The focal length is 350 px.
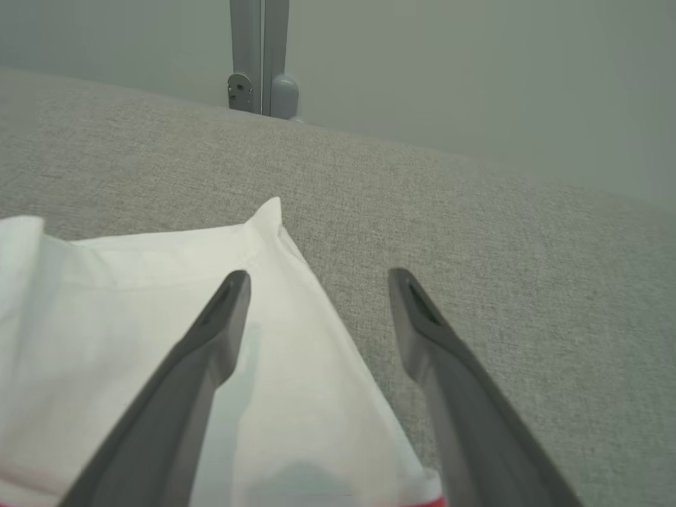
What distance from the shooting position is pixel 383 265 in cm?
17.2

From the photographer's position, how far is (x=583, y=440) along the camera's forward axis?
0.479 feet

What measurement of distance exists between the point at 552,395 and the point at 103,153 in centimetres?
24.9

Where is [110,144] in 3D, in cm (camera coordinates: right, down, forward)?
(-12.8, -6.2, 18.2)

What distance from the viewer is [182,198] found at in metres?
0.168

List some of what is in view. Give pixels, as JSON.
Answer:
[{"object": "post", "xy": [253, 56]}]

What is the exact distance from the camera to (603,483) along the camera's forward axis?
5.44 inches

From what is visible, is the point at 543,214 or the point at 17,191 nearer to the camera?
the point at 17,191

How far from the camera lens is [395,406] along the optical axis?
0.441 feet

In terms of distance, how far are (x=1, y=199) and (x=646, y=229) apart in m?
0.369

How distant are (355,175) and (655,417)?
18.4 centimetres

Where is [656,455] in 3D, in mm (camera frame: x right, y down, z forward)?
(134, 85, 150)

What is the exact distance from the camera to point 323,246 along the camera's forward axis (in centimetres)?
17.0

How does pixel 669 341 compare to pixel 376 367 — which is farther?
pixel 669 341

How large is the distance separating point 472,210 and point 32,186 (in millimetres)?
234

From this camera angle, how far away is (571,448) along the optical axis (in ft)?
0.469

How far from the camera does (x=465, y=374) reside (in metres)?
0.073

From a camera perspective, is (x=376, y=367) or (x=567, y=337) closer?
(x=376, y=367)
